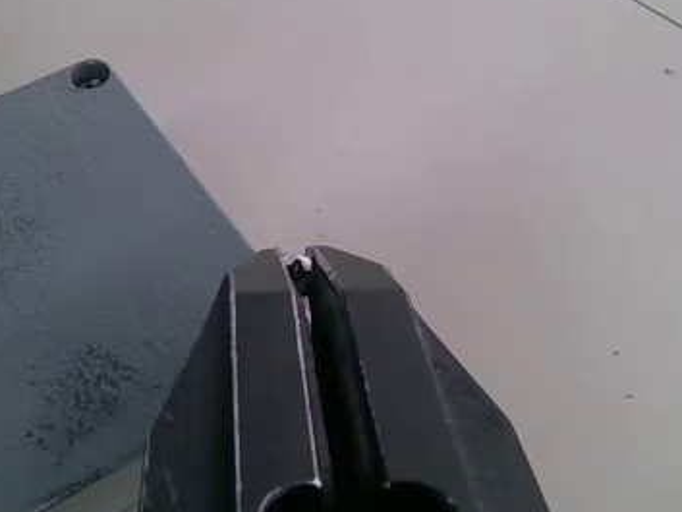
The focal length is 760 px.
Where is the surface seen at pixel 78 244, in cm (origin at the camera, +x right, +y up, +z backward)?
(-4.3, 0.2, -12.1)

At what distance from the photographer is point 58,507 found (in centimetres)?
9.7

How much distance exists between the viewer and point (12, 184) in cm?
12.7

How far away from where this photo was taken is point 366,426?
6.4 centimetres

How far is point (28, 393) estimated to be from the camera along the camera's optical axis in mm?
104

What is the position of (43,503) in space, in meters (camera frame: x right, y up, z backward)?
(-0.039, -0.033, -0.096)

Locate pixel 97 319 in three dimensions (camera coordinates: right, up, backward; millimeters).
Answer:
(-37, -10, -112)

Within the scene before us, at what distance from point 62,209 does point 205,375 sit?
0.069 m

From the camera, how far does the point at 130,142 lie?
135 mm

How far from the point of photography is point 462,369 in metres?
0.074

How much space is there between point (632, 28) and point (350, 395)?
0.233 metres

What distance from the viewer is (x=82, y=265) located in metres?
0.118

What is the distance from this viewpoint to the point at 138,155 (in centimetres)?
13.3

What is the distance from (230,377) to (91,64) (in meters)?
0.103

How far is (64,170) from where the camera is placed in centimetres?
13.0
